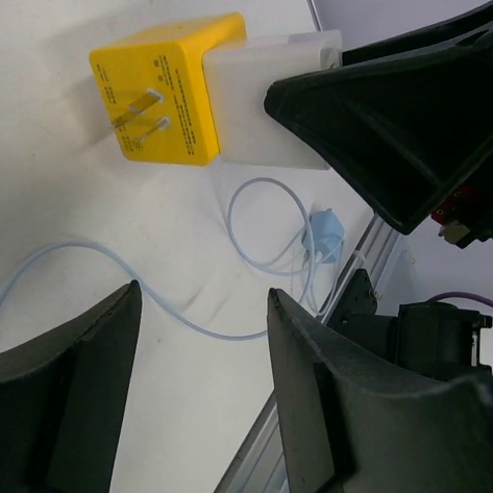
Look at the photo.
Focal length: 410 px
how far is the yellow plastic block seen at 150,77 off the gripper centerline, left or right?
left: 2.8 centimetres
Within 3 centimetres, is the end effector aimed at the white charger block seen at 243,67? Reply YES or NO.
NO
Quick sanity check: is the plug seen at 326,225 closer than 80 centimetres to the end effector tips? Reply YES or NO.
YES
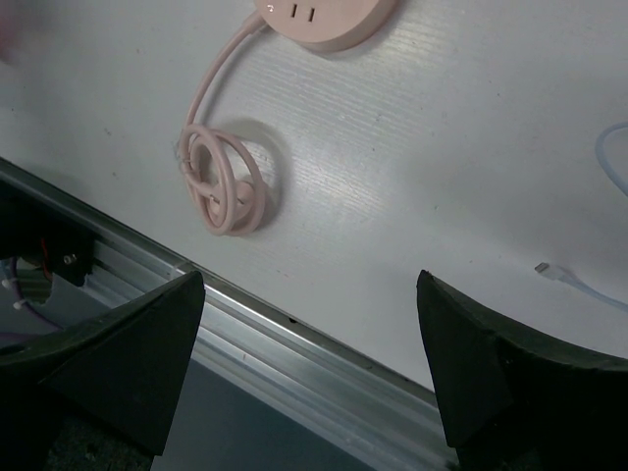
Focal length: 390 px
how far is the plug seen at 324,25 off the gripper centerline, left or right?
right: 0.6 centimetres
